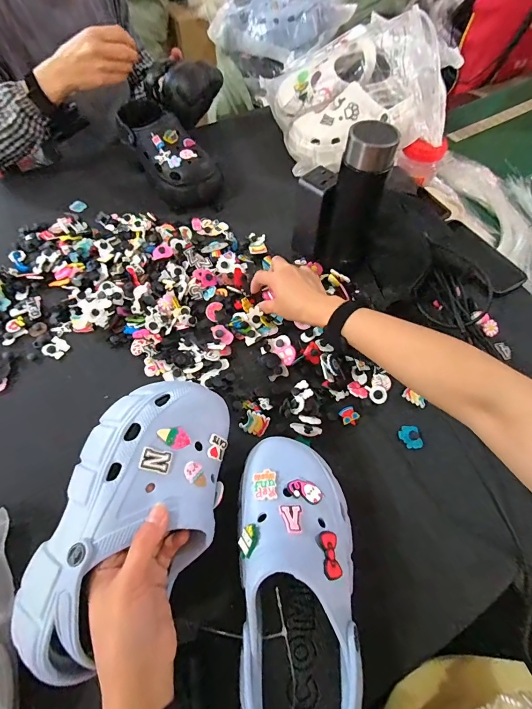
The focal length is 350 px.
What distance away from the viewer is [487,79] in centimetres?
111.6

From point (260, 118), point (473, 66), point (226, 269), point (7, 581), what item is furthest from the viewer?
point (473, 66)

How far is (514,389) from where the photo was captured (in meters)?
0.28

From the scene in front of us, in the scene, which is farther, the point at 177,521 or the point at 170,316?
the point at 170,316

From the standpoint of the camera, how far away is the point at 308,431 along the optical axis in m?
0.42

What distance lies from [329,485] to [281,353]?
19.4cm

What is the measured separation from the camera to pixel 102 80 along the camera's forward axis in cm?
57.8

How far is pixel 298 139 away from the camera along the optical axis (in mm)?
686

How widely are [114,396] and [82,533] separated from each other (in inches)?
8.15

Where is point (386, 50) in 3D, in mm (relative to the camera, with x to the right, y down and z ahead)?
(221, -560, 652)

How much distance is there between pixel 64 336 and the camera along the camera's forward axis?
0.50 metres

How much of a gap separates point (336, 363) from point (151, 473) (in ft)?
0.87

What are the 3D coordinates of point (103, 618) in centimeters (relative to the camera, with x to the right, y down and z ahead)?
(-11.4, 18.4, 24.7)

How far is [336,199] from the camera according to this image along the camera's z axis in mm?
486

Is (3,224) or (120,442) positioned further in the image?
(3,224)

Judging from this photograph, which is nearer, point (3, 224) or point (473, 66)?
point (3, 224)

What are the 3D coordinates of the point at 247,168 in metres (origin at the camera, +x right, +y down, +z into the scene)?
(-0.040, -0.389, 0.739)

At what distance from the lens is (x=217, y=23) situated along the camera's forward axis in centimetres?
93.5

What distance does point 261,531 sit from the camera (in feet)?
0.96

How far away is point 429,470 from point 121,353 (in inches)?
16.58

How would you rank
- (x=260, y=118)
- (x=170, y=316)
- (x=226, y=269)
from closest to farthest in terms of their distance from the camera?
(x=170, y=316)
(x=226, y=269)
(x=260, y=118)

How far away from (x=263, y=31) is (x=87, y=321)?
896 millimetres

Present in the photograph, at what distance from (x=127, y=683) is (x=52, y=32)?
1.02 m
